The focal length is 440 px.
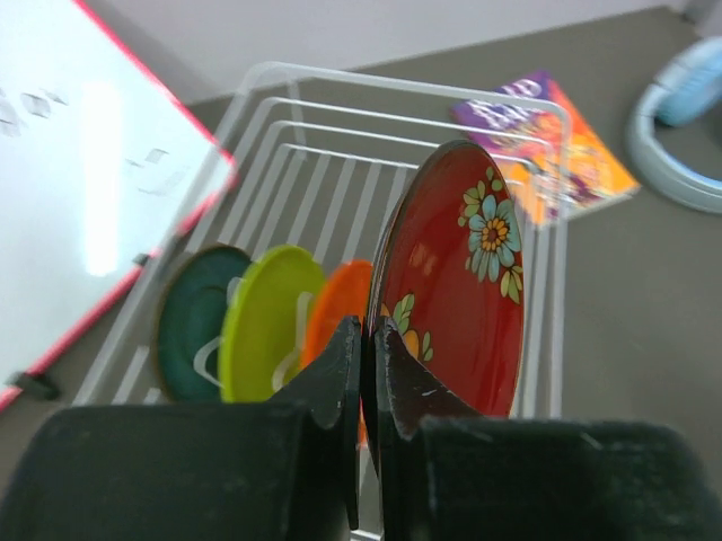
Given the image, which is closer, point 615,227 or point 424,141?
point 615,227

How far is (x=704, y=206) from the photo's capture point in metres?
0.477

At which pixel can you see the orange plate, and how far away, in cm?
(339,304), 30.7 cm

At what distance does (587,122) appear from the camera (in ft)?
1.809

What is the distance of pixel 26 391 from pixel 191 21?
0.418 metres

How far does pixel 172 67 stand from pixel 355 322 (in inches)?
21.02

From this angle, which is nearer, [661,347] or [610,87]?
[661,347]

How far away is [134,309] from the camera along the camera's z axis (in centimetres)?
43.9

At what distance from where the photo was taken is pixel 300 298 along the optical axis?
1.183 feet

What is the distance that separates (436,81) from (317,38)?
0.542 ft

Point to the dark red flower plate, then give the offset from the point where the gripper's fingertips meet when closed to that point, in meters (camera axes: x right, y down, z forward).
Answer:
(463, 293), offset (0.044, -0.009, 0.055)

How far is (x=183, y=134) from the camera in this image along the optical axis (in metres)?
0.467

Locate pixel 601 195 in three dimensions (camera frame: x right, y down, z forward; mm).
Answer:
(259, -83, 482)

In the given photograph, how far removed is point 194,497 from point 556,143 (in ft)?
1.864

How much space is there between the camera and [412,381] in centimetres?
9.0

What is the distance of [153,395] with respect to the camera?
40.3 cm

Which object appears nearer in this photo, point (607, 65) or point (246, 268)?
point (246, 268)

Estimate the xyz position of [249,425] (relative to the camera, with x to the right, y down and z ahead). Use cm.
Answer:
(-0.9, 1.2, 3.4)

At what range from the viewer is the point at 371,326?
12.8cm
